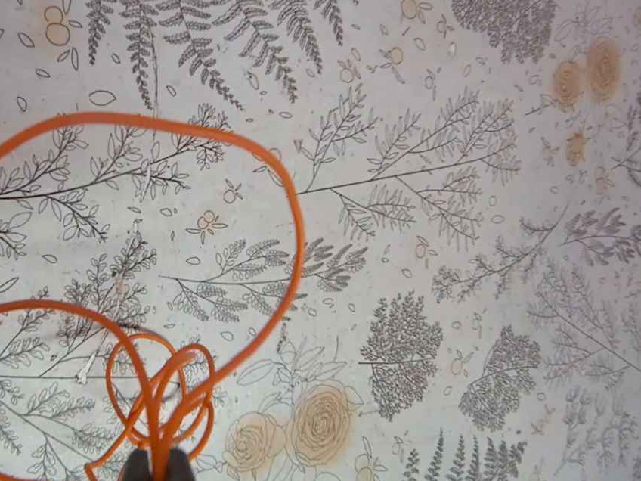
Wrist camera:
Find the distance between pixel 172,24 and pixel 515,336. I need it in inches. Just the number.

11.0

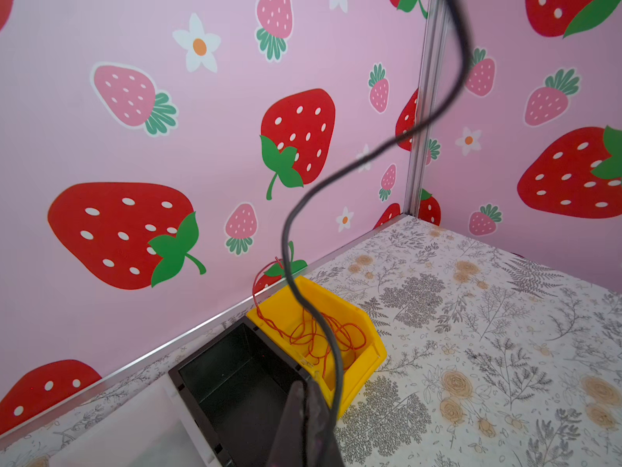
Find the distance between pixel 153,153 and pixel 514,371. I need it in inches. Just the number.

23.8

